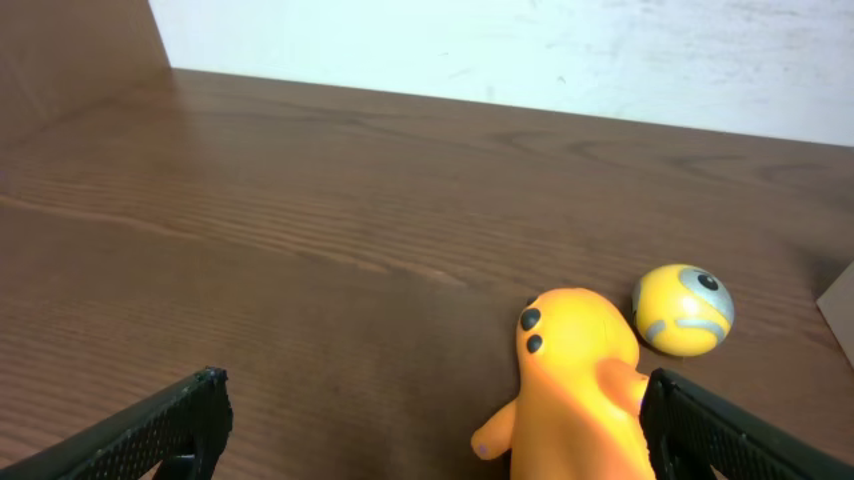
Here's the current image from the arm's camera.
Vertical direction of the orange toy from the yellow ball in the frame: down
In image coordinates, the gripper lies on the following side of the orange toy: left.
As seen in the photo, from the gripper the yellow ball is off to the right.
